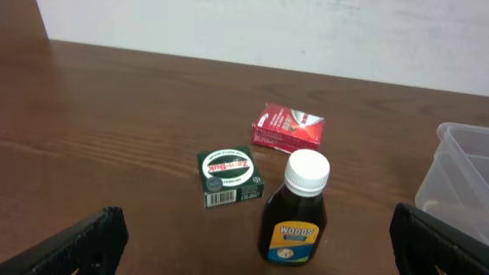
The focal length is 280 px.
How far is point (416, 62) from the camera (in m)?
0.55
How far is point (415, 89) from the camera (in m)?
0.58
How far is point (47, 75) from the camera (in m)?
0.50
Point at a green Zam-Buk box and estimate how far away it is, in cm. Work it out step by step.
Pixel: (229, 172)
Opposite edges: (202, 180), (257, 171)
Size in the image = √((257 − 202)² + (180 − 171)²) = 56 px
Real size ≈ 6.0 cm
Distance from the camera = focal length × real size ÷ size in the image = 280 × 6.0 ÷ 56 = 30.0 cm
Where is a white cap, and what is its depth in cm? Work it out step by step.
Pixel: (308, 167)
Opposite edges: (300, 196), (313, 151)
Size in the image = √((313 − 300)² + (196 − 151)²) = 47 px
Real size ≈ 3.3 cm
Distance from the camera = focal length × real size ÷ size in the image = 280 × 3.3 ÷ 47 = 19.7 cm
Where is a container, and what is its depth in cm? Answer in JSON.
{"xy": [473, 187], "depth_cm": 21.8}
